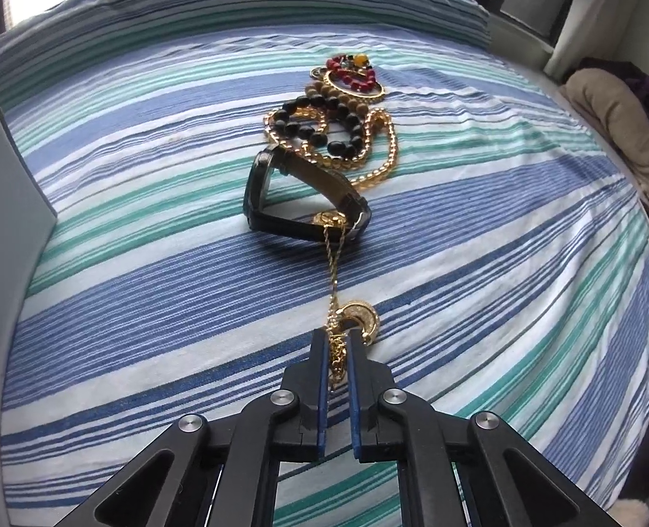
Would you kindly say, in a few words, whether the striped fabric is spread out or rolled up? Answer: Spread out
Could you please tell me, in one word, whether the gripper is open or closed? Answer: Closed
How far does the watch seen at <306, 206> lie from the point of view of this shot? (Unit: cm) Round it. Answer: 18 cm
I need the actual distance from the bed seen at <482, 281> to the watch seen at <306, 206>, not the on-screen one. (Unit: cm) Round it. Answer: 12 cm
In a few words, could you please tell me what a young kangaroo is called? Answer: A joey
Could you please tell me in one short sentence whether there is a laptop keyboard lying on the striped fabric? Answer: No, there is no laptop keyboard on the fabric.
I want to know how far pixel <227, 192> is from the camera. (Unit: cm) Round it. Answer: 18 cm
